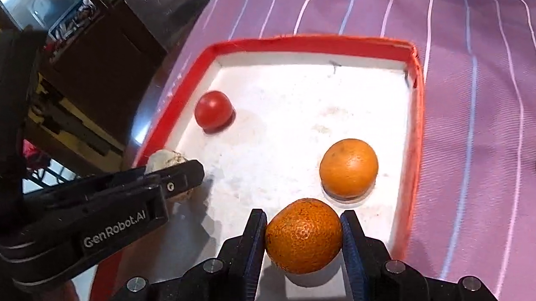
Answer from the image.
After a 180-degree roll of the camera about its lens axis, is the orange seen at (303,238) pictured to the left or right of the red tomato seen at (214,110)?
left
To guide a person at the camera from the orange seen at (303,238) to the red tomato seen at (214,110), do I say go right or left?
left
Which of the orange seen at (303,238) or the red tomato seen at (214,110) could a straight wire from the camera reach only using the longer length?
the red tomato
